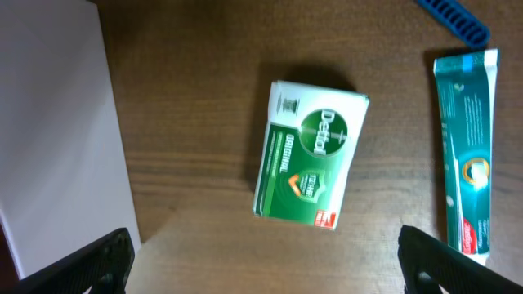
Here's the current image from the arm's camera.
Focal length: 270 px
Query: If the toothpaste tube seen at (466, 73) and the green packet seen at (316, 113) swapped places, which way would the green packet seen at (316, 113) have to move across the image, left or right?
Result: Right.
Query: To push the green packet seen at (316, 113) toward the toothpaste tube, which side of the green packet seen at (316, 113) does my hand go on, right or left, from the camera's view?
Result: Left.
